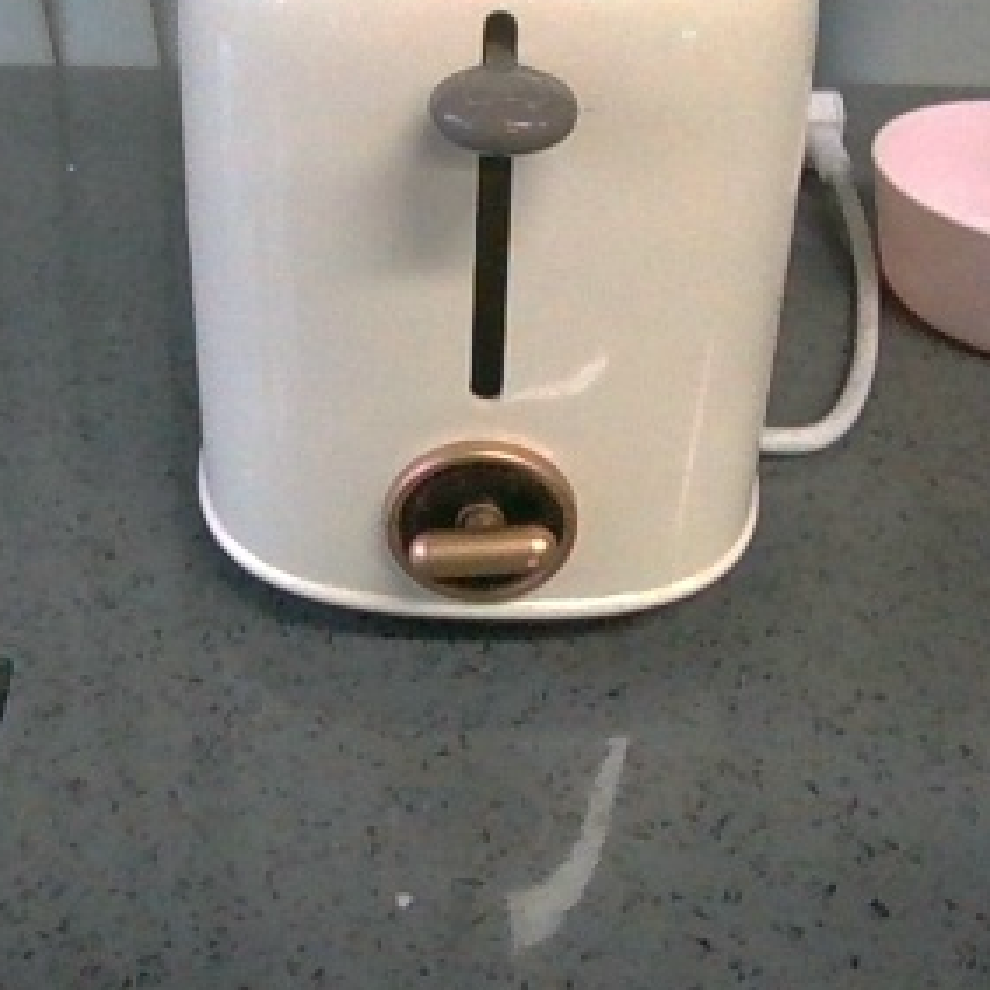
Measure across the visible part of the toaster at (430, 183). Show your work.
Real span: about 11.7 cm
Edge pixels: (187, 183), (795, 183)
Span in the image = 795 - 187 = 608 px
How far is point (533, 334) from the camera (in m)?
0.265
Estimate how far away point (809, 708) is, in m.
0.295
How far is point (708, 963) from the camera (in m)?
0.244
